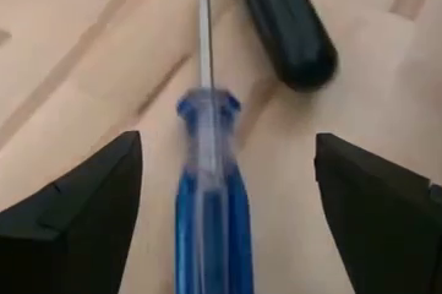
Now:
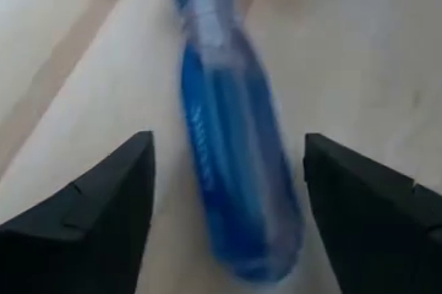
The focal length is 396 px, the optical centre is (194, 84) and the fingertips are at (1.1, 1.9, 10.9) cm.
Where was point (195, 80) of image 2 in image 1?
[186, 201]
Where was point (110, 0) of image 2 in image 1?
[136, 117]
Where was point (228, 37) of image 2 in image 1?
[220, 165]
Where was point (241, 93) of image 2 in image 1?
[223, 215]
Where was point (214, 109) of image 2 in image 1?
[199, 226]
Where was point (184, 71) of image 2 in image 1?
[180, 190]
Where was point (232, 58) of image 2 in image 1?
[221, 183]
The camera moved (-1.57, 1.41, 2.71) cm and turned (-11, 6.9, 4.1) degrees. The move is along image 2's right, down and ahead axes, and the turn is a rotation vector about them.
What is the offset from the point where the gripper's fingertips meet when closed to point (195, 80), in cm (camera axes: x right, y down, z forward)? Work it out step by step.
In image 1: (186, 201)
Lens distortion: small
With the camera's turn undone = (186, 201) rotated by (11, -6.9, -4.1) degrees = (145, 124)
Disparity in x = 145 - 195 = -50 px
Pixels from centre = 145 - 194 = -49 px
Depth = (focal length * move right - pixels from centre * move ahead) / disparity = (396 * (-1.57) - (-49) * 2.71) / (-50) = (-621.72 - (-132.79)) / (-50) = -488.93 / (-50) = 9.8 cm
Right of the camera = (x - centre x) * depth / focal length = (195 - 194) * 9.8 / 396 = 0.0 cm
Down from the camera = (y - centre y) * depth / focal length = (80 - 84) * 9.8 / 396 = -0.1 cm
Offset = (right, down, depth) - fingertips = (0.0, -0.1, 9.8) - (1.1, 1.9, 10.9) = (-1.1, -2.0, -1.1) cm
Between the fingers? no
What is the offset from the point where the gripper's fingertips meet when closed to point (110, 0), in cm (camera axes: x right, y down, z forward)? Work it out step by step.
In image 1: (136, 117)
Lens distortion: small
With the camera's turn undone = (136, 117) rotated by (11, -6.9, -4.1) degrees = (86, 47)
Disparity in y = 47 - 0 = 47 px
Pixels from centre = 47 - 84 = -37 px
Depth = (focal length * move down - pixels from centre * move ahead) / disparity = (396 * 1.41 - (-37) * 2.71) / 47 = (558.36 - (-100.27)) / 47 = 658.63 / 47 = 14.0 cm
Right of the camera = (x - centre x) * depth / focal length = (110 - 194) * 14.0 / 396 = -3.0 cm
Down from the camera = (y - centre y) * depth / focal length = (0 - 84) * 14.0 / 396 = -3.0 cm
Offset = (right, down, depth) - fingertips = (-3.0, -3.0, 14.0) - (1.1, 1.9, 10.9) = (-4.1, -4.9, 3.1) cm
Between the fingers? no
